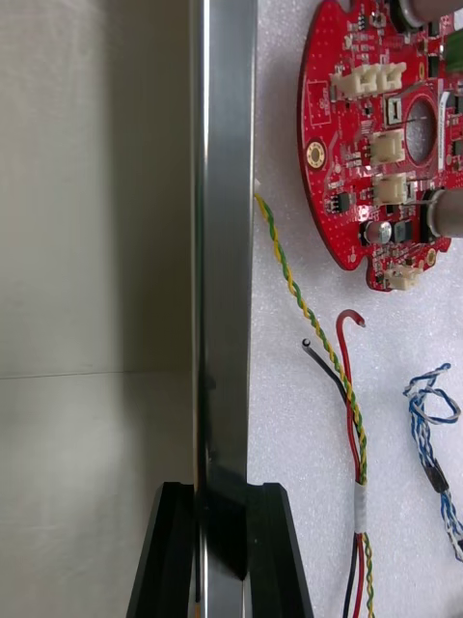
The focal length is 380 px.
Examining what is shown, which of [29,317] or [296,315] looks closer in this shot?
[29,317]

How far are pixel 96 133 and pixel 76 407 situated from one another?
0.077 metres

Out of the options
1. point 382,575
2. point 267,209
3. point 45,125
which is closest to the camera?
point 45,125

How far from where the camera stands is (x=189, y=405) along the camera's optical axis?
0.424ft

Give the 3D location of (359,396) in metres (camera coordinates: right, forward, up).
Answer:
(0.062, 0.173, -0.040)

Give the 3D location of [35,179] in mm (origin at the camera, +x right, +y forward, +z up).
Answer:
(-47, 95, 33)

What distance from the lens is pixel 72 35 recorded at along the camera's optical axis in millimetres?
91

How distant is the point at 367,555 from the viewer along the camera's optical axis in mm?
198

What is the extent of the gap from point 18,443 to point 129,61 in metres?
0.108

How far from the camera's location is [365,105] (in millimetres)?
129

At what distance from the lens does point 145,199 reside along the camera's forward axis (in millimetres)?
108

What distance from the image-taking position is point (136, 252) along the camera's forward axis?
11.0 cm

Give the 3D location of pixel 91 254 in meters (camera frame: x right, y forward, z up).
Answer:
(-0.036, 0.104, 0.015)

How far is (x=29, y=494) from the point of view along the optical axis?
4.38 inches

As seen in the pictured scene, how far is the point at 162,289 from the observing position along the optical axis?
116mm

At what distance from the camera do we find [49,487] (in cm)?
11.4

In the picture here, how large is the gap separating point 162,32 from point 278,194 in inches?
2.28

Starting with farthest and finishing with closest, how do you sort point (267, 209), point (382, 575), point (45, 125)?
point (382, 575) → point (267, 209) → point (45, 125)

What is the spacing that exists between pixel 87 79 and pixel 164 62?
0.071 feet

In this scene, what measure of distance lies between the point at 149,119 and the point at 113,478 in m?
0.110

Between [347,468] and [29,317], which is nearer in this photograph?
[29,317]

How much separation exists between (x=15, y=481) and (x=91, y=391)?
0.032m

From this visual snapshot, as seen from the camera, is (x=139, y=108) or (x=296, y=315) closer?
(x=139, y=108)
